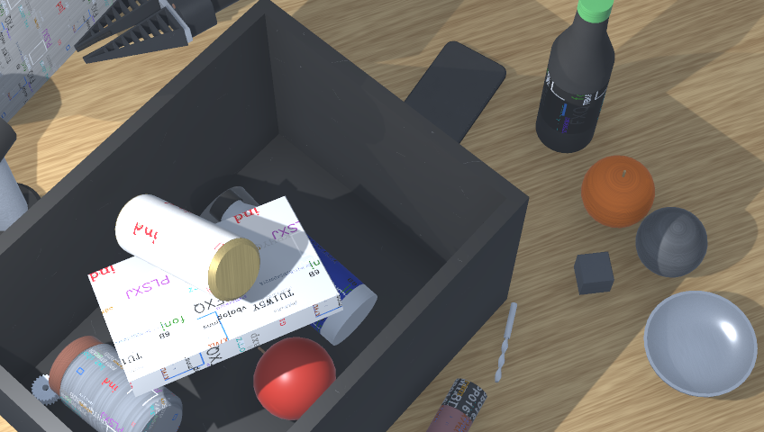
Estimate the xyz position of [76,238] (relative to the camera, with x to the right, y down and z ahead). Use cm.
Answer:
(-26.5, 2.0, 125.2)

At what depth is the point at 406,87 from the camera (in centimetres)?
148.9

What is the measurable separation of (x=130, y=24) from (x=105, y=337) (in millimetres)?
303

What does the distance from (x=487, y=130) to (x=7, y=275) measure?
51.7 cm

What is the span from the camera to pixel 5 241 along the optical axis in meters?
1.168

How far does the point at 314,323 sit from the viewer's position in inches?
49.82

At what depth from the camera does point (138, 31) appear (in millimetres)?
1386

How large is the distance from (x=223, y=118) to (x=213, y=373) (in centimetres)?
23.8

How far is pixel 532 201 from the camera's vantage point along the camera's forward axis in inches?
56.43

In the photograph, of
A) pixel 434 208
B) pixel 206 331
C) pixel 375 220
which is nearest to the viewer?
pixel 206 331

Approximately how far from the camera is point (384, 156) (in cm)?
130.9

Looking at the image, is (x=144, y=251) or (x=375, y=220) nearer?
(x=144, y=251)

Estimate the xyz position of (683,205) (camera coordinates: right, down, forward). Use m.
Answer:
(0.299, -0.010, 1.432)

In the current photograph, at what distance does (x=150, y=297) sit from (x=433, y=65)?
0.439 meters

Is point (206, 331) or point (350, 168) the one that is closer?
point (206, 331)

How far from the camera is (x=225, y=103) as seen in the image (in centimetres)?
131.9

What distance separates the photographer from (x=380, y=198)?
1.392 meters
